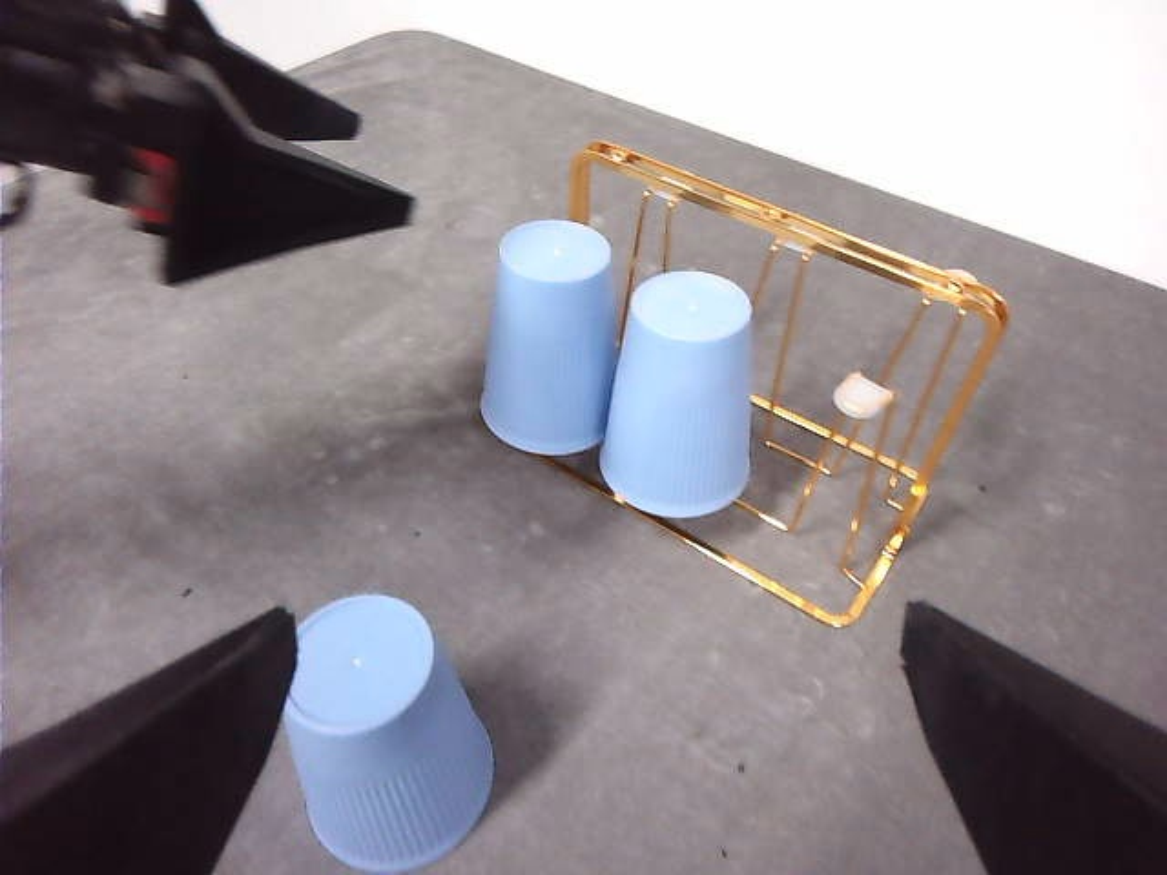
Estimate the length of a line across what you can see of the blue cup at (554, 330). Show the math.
Actual size ≈ 12.6 cm
Endpoints: (540, 452), (567, 220)
Size in the image = √((567 − 540)² + (452 − 220)²) = 234 px
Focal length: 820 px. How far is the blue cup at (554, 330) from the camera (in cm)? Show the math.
Depth = focal length × actual size / size in the image = 820 × 12.6 / 234 = 44.2 cm
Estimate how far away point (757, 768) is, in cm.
38.3
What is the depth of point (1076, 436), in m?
0.53
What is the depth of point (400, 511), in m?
0.48
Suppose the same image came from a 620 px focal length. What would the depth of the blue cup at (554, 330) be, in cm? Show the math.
Depth = focal length × actual size / size in the image = 620 × 12.6 / 234 = 33.4 cm
